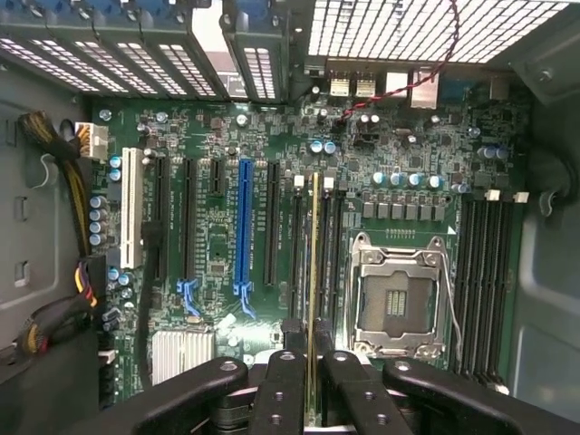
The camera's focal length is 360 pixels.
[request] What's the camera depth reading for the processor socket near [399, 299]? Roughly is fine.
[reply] Approx. 268 millimetres.
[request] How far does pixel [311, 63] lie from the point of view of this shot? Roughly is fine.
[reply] Approx. 231 millimetres.
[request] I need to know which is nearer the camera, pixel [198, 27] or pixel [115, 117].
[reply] Pixel [198, 27].
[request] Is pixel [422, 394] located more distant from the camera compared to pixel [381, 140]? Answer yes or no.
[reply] No.
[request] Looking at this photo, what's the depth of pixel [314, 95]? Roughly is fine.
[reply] Approx. 258 millimetres.
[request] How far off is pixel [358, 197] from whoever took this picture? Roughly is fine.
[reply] Approx. 266 millimetres.
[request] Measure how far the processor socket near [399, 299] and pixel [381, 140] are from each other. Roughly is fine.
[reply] Approx. 120 millimetres.
